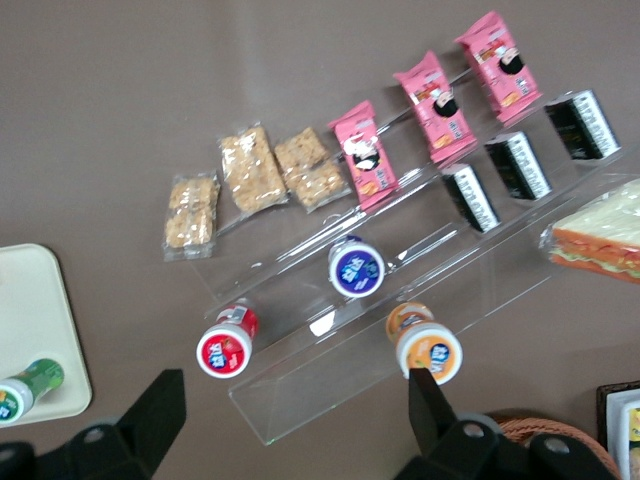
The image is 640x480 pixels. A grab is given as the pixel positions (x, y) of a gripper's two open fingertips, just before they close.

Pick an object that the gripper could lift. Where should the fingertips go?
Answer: [[322, 280], [386, 251]]

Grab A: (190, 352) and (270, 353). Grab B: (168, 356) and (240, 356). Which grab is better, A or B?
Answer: A

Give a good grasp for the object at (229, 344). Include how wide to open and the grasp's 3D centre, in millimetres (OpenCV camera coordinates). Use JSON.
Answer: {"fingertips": [[198, 325], [260, 358]], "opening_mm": 77, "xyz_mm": [-105, 113, 427]}

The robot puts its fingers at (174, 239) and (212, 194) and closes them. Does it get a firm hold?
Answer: No

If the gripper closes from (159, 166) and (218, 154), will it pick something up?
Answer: No

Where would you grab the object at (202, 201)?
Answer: [[163, 215], [223, 218]]

